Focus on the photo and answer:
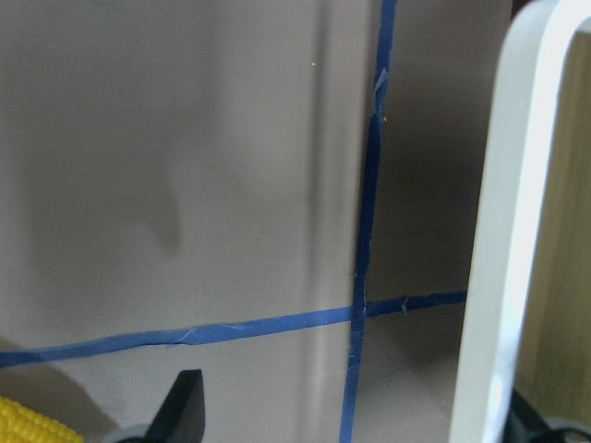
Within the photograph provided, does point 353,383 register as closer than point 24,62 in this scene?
No

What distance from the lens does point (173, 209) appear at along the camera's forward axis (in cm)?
21.3

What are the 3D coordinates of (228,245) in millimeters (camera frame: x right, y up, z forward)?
(-37, -12, 230)

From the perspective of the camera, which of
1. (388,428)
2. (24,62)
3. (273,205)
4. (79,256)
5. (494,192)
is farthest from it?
(388,428)

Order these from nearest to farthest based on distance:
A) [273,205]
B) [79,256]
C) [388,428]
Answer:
[79,256]
[273,205]
[388,428]

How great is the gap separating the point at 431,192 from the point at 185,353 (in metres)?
0.183

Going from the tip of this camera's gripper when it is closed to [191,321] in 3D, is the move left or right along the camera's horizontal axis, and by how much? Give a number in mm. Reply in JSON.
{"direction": "left", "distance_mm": 69}

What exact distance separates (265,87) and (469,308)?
0.481ft

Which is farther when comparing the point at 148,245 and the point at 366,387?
the point at 366,387

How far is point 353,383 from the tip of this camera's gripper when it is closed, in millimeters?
139

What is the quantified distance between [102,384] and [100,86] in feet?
0.475

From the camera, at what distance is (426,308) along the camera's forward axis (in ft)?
0.998

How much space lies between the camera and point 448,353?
324mm

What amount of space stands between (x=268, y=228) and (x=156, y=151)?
0.071m

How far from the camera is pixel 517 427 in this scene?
11.1cm

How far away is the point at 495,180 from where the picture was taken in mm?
133

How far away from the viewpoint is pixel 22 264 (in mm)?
190

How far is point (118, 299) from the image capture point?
211 millimetres

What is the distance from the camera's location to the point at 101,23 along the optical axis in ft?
0.605

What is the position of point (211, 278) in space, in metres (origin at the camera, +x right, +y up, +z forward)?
(-0.047, -0.029, 0.229)

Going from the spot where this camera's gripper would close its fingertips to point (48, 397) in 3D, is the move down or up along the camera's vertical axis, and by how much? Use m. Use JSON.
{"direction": "down", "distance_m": 0.026}

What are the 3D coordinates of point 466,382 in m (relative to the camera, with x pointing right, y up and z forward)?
(0.055, -0.052, 0.139)

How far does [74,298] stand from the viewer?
20.2 centimetres

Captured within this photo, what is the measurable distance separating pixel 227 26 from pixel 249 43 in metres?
0.013

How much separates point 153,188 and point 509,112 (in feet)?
0.512

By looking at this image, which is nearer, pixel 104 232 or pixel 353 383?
pixel 104 232

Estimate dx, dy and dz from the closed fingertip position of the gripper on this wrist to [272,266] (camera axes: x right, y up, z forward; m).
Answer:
(-0.027, 0.033, 0.084)
